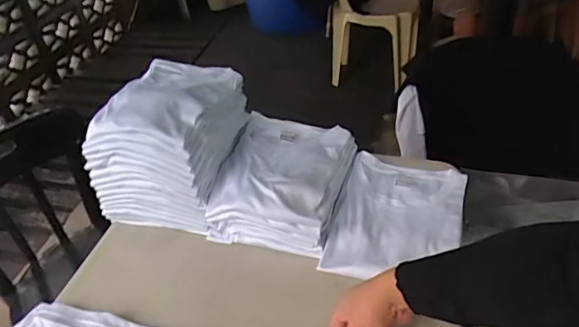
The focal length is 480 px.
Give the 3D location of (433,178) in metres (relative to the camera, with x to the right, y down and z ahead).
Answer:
(0.269, 0.029, 0.900)

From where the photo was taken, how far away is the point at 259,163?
847 millimetres

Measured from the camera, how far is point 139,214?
838mm

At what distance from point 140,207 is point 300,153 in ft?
0.962

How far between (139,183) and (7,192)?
1.744 meters

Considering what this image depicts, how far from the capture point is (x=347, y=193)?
88.4cm

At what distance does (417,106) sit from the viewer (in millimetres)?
1234

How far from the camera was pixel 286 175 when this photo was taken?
804 mm

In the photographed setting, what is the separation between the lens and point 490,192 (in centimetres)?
127.6

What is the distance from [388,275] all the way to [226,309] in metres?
0.298

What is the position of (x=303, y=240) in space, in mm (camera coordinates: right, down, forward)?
(22, 124, 780)

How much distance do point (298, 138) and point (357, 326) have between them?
420 millimetres

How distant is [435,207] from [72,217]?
2003mm

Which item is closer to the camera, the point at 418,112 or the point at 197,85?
the point at 197,85

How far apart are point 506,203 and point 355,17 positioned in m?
1.586

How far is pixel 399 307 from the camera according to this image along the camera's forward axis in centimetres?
55.3

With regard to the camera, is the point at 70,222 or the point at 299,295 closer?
the point at 299,295

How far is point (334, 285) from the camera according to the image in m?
0.737

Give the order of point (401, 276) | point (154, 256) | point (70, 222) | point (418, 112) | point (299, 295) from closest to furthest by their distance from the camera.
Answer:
point (401, 276), point (299, 295), point (154, 256), point (418, 112), point (70, 222)

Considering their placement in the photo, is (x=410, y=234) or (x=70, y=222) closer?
(x=410, y=234)

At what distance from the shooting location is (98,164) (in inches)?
31.74

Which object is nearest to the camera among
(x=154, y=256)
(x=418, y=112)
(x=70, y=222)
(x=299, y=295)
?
(x=299, y=295)

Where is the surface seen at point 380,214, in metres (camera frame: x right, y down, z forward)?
(0.157, 0.088, 0.832)
